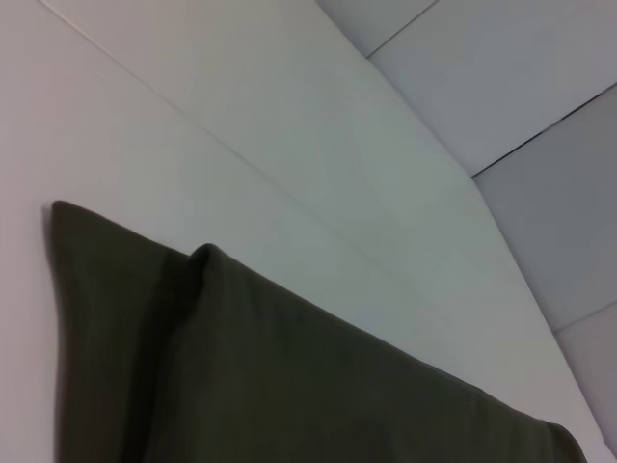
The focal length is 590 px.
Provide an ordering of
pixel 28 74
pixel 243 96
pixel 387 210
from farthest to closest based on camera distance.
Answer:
1. pixel 387 210
2. pixel 243 96
3. pixel 28 74

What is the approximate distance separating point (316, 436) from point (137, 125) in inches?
7.06

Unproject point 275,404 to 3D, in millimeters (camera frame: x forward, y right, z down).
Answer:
(257, -12, 74)

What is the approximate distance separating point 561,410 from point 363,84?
0.50 metres

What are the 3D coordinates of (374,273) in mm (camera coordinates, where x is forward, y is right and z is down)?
(464, 57, 30)

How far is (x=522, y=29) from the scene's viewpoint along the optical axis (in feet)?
3.17

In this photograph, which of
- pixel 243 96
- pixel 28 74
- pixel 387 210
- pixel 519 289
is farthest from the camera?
pixel 519 289

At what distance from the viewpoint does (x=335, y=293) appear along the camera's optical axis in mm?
386

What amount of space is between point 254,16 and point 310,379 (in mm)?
420

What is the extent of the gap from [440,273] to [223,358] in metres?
0.41

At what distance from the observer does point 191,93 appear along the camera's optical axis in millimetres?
380

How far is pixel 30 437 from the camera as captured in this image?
0.17 meters

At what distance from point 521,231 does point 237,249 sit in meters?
0.86

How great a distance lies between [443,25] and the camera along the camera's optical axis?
0.95 meters

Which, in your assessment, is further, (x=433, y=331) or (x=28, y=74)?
(x=433, y=331)

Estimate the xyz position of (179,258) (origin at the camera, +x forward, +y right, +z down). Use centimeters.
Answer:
(26.6, -5.5, 1.0)

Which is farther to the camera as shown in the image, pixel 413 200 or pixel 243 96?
pixel 413 200

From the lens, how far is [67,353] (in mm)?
199

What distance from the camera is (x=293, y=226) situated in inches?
15.49

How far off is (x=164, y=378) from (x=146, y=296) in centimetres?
3.5

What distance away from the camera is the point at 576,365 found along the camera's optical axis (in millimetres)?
903

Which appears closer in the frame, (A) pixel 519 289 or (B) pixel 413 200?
(B) pixel 413 200

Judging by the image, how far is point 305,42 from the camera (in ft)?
2.29
